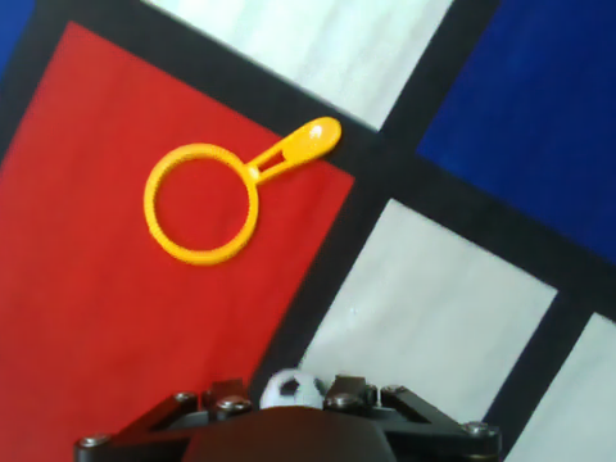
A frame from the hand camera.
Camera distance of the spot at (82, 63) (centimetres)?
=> 31.8cm or so.
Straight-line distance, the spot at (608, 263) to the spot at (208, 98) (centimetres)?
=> About 23.8cm.
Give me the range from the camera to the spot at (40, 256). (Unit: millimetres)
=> Maybe 330mm.
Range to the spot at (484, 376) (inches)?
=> It's roughly 13.0in from the lens.
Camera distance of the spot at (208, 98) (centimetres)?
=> I'd say 31.9cm.
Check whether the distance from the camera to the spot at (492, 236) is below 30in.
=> Yes.
